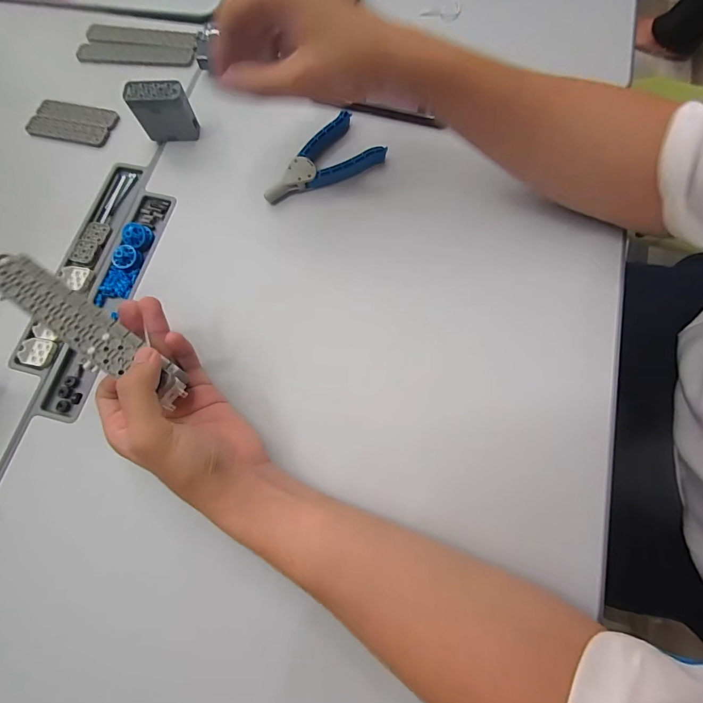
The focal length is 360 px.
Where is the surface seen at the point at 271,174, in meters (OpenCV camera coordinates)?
(-0.083, -0.184, 0.379)

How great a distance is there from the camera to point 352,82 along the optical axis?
11.02 inches

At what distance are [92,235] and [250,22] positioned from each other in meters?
0.255

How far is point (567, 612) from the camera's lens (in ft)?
0.784

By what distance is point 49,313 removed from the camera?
9.88 inches

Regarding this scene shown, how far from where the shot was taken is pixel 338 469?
1.025 ft

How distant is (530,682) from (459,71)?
408 millimetres

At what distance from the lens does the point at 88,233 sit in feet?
1.238

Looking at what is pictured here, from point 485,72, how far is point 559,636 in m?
0.398

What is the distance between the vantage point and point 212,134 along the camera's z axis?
40.9 centimetres

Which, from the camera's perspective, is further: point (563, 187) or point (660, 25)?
point (660, 25)

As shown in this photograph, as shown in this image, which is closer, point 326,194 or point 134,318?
point 134,318

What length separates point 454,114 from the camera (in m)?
0.307

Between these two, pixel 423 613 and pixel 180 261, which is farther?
pixel 180 261

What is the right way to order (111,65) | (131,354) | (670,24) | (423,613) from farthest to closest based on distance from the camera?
(670,24)
(111,65)
(131,354)
(423,613)

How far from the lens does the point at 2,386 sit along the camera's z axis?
0.333 metres

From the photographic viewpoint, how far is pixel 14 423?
32.2cm

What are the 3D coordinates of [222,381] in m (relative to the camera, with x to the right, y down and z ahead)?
(-0.116, 0.027, 0.327)

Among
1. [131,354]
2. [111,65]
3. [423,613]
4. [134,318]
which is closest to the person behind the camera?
[423,613]

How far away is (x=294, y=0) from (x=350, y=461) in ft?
1.166

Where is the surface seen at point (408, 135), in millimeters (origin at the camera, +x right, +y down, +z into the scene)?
(63, -239, 401)

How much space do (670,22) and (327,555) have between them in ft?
5.666

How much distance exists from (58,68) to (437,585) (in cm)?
68.9
